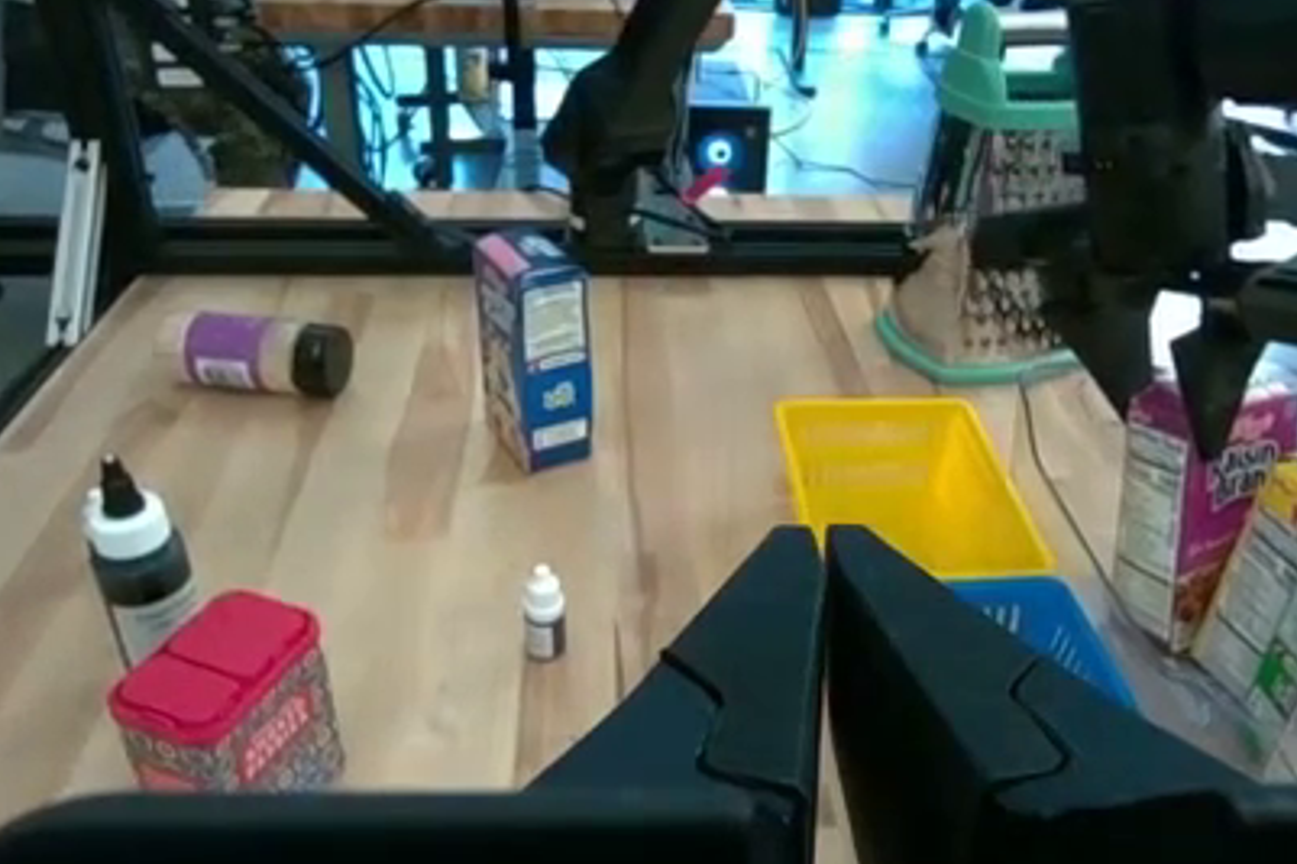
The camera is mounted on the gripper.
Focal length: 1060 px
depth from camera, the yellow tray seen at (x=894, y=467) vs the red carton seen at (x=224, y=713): farther
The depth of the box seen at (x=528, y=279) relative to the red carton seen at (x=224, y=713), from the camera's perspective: farther.
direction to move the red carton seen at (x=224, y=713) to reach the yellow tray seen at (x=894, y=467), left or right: right
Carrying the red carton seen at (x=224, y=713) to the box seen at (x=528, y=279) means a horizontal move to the right in the frame.
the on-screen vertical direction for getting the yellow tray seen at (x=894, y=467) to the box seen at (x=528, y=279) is up
